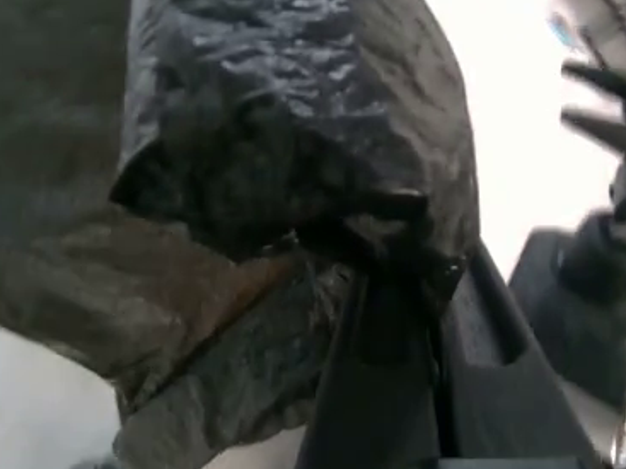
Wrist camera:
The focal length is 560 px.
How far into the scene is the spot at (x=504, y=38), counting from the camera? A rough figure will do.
155 centimetres
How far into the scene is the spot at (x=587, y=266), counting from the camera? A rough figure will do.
51 centimetres
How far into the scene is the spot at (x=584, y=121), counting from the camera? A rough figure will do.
40 centimetres
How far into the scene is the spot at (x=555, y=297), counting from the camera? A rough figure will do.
53 centimetres
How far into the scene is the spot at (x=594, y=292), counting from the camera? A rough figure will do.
52 centimetres
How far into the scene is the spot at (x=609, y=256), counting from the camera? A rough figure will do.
48 centimetres
